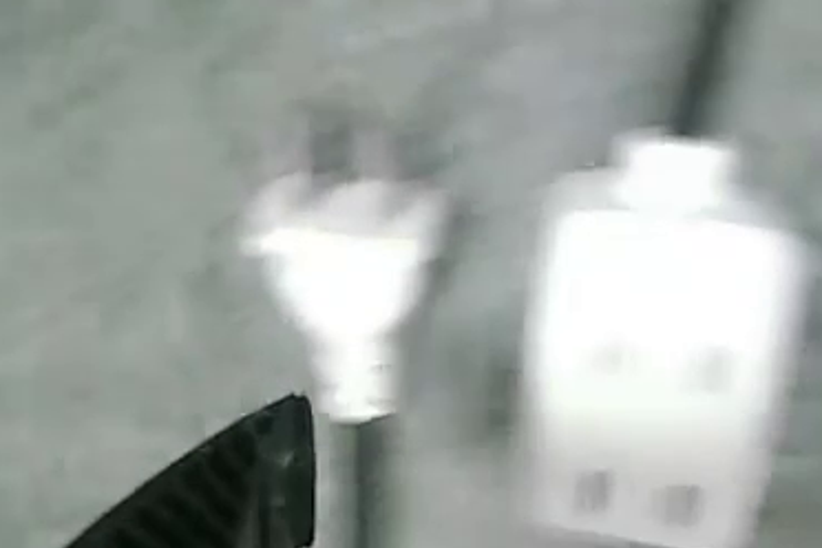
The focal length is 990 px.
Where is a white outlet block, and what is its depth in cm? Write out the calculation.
Pixel: (664, 345)
Edges: (527, 322), (794, 360)
Size in the image = √((794 − 527)² + (360 − 322)²) = 270 px
Physical size ≈ 3.8 cm
Depth = focal length × physical size / size in the image = 990 × 3.8 / 270 = 13.9 cm
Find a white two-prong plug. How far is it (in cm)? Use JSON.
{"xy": [343, 266], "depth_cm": 14.5}
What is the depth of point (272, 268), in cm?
14.9
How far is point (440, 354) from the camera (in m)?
0.152
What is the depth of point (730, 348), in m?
0.141
